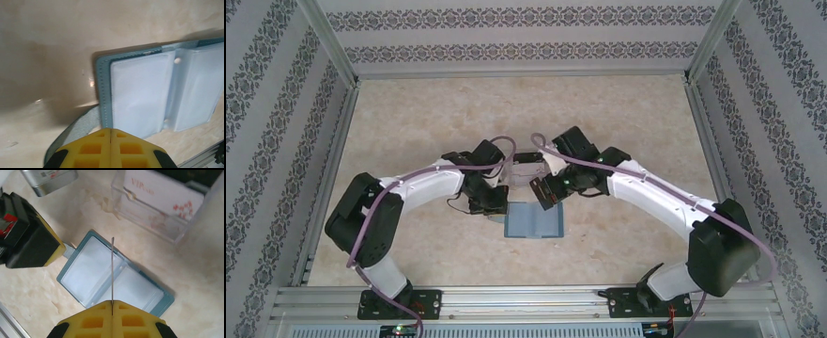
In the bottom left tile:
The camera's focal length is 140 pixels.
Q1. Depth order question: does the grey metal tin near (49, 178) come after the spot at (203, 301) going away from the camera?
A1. nope

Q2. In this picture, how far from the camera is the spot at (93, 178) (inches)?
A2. It's roughly 8.7 in from the lens.

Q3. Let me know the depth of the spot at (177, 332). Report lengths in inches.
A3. I'd estimate 7.2 in.

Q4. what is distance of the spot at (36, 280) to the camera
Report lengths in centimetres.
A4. Estimated at 25.1 cm.

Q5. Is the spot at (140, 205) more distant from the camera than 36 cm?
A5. nope

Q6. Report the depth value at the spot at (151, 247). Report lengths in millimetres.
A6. Estimated at 194 mm.

